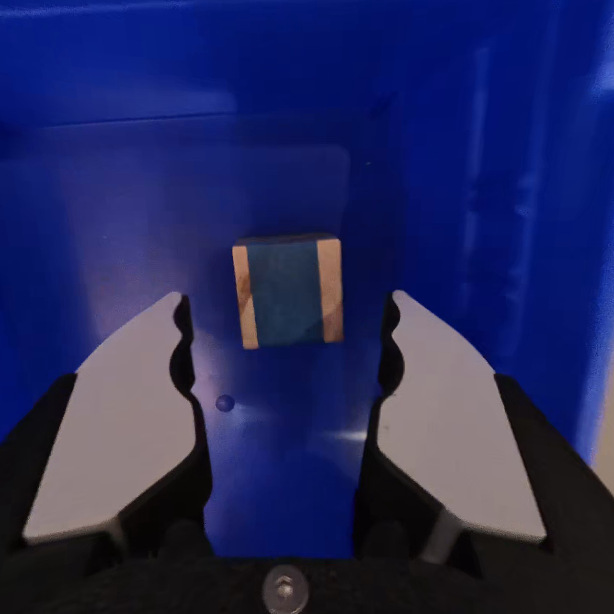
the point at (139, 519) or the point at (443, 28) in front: point at (139, 519)
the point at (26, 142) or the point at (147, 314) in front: point at (147, 314)
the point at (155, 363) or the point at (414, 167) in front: point at (155, 363)
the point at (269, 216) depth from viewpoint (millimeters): 172
